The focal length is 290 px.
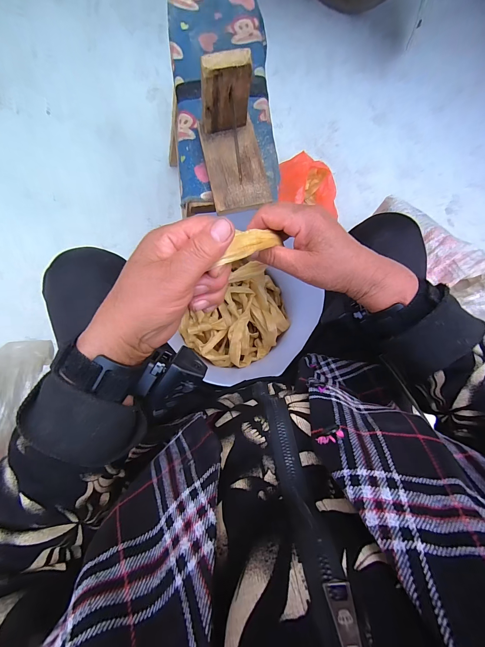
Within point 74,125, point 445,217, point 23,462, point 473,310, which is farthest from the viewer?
point 445,217

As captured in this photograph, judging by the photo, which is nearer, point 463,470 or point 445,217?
point 463,470

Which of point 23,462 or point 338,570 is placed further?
point 23,462

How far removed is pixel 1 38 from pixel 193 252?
3.962 feet

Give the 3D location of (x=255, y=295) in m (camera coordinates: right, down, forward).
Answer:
(0.030, -0.063, 0.660)

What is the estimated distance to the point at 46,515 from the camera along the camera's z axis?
0.634ft

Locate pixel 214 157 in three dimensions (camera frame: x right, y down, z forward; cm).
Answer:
(-3.8, -22.8, 39.5)

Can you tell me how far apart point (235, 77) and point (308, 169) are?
0.520 metres

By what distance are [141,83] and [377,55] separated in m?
0.740

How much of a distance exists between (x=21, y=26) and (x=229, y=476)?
4.324ft

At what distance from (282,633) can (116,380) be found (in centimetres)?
16.4

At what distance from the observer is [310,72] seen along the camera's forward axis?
0.896 m

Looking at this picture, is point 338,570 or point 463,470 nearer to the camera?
point 338,570

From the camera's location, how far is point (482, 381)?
0.782 feet

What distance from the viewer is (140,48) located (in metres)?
0.835

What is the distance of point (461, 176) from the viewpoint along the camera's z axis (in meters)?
0.924

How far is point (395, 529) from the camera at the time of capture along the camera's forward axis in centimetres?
14.7

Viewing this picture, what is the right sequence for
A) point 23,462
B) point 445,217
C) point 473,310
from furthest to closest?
point 445,217 > point 473,310 > point 23,462

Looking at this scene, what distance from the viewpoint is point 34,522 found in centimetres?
18.9

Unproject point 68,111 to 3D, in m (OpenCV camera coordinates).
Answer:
(-0.496, -0.602, 0.819)

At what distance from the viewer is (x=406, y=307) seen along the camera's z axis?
0.813 ft

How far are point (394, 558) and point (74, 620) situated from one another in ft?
0.520

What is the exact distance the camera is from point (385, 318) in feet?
0.846
